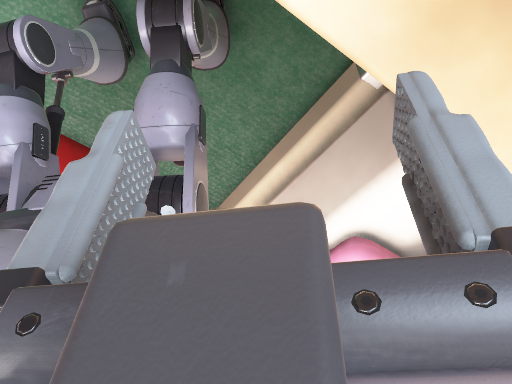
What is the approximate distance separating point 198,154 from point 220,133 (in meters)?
0.763

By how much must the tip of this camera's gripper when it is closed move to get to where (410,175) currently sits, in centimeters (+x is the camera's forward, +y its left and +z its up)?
(-2.3, -4.7, -2.0)

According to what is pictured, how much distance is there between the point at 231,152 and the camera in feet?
4.879

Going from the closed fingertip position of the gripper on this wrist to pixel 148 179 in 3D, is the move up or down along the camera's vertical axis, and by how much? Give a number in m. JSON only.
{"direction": "down", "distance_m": 0.021}

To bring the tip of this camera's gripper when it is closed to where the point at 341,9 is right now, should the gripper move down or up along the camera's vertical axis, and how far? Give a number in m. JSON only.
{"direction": "up", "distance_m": 0.162}

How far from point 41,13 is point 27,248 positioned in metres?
1.311

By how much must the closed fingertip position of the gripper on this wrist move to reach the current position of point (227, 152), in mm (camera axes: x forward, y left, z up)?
(1332, 107, 117)

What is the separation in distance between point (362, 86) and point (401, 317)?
3.648ft

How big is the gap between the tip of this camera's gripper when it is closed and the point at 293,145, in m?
1.116

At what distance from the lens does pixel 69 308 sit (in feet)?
0.252

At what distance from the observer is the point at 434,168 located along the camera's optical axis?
0.104 meters

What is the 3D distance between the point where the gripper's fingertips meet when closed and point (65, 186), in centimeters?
7.3

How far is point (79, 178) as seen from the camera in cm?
12.3

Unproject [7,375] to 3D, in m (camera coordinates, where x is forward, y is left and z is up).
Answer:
(0.069, 0.042, -0.031)

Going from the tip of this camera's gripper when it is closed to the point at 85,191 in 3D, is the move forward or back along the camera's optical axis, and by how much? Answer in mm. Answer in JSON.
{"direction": "back", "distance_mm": 36}

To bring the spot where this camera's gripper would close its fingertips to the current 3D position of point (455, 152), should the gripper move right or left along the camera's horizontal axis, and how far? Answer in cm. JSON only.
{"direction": "right", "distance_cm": 4.8}

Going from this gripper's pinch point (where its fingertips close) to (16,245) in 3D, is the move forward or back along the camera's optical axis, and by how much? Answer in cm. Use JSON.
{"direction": "forward", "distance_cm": 22.1}

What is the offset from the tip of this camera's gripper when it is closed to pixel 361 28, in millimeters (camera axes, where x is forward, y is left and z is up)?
(278, -108, 147)

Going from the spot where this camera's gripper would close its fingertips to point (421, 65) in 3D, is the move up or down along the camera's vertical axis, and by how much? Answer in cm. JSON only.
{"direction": "up", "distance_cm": 11.6}

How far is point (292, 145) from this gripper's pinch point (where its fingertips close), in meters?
1.121
